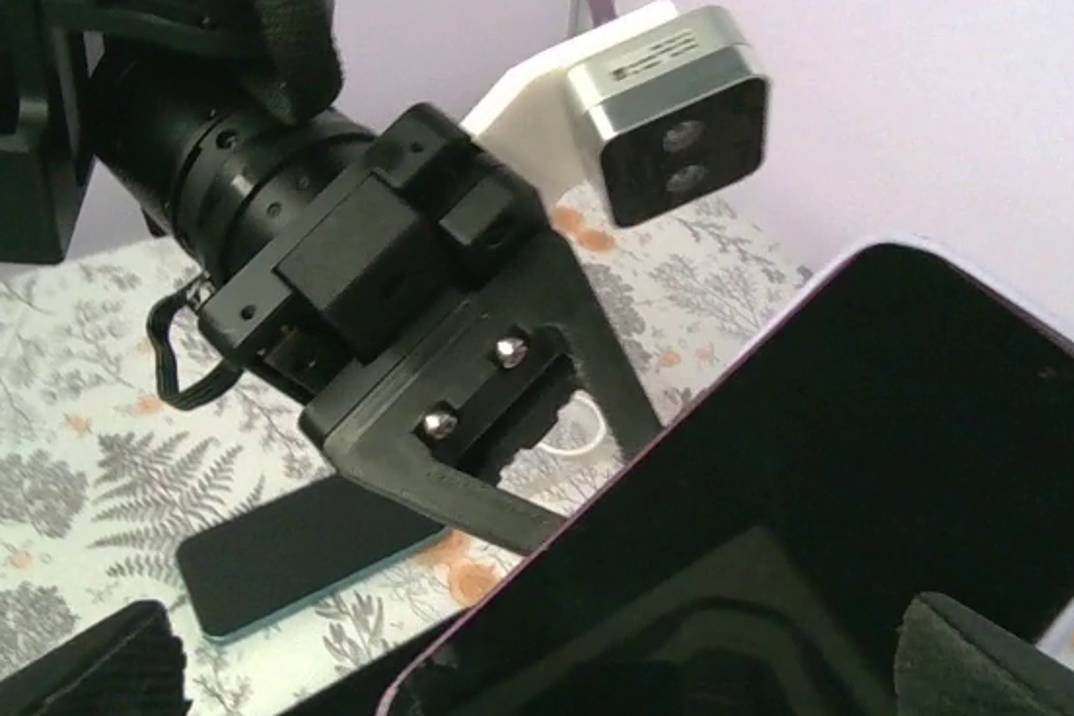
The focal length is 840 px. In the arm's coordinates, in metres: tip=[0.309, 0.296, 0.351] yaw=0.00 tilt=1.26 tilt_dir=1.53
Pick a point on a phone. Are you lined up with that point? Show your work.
Phone: pixel (312, 541)
Spot straight below the gripper: below the picture
Error right in the picture ≈ -0.102 m
Error up in the picture ≈ 0.225 m
Picture right, in the arm's axes = (cos(yaw), sin(yaw)) = (cos(0.00), sin(0.00)) = (1.000, 0.000)
Picture up, in the arm's axes = (-sin(yaw), cos(yaw)) = (0.000, 1.000)
Move = error right × picture right + error up × picture up = -0.102 × (1.000, 0.000) + 0.225 × (0.000, 1.000) = (-0.102, 0.225) m
Target = tip + move = (0.309, 0.296) + (-0.102, 0.225) = (0.207, 0.521) m
Distance to move = √((-0.102)² + 0.225²) = 0.247 m
Lined up (within 0.02 m)? 0.247 ≥ 0.02, so no
